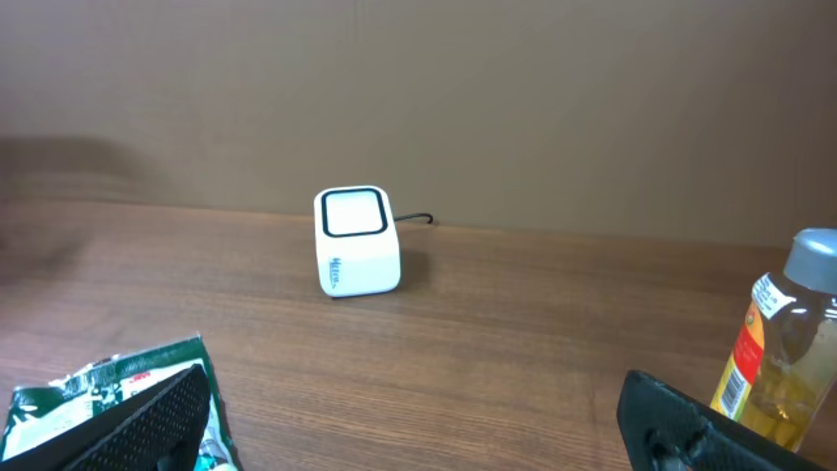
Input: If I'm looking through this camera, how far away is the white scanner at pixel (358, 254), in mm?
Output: The white scanner at pixel (358, 254) sits 455 millimetres from the camera.
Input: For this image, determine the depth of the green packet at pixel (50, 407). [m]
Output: The distance between the lens and the green packet at pixel (50, 407) is 0.329 metres.
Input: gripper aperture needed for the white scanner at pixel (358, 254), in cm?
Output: The true width of the white scanner at pixel (358, 254) is 8.6 centimetres.
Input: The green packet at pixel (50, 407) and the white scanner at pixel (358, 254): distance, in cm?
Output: From the green packet at pixel (50, 407) to the white scanner at pixel (358, 254) it is 28.3 centimetres.
